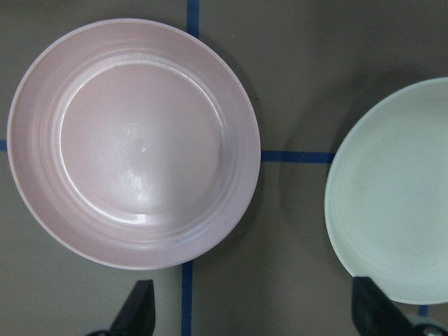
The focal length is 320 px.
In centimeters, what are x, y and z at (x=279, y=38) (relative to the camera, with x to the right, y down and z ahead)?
(4.5, -11.0, 27.7)

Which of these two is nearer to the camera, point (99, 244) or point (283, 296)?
point (99, 244)

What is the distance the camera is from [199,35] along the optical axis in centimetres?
27.4

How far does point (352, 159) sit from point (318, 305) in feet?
0.484

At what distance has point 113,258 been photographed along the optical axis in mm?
280

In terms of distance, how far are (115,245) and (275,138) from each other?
0.560ft

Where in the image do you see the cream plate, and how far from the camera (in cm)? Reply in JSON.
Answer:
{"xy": [399, 197], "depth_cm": 29.7}

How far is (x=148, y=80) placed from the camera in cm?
27.0

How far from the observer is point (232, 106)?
0.880ft

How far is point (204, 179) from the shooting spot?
0.288 m

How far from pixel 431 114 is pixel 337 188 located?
0.101 m

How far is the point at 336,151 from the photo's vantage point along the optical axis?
29.6cm

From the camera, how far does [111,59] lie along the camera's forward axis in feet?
0.870

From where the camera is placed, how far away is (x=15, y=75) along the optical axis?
27.8 cm

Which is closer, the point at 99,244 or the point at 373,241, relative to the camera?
the point at 99,244

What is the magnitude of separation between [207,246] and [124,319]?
0.165 meters

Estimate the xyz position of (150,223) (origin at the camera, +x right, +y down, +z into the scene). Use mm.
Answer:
(-70, 51, 293)

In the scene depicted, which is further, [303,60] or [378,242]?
[378,242]

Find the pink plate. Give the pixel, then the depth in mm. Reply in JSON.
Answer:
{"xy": [134, 140], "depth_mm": 280}
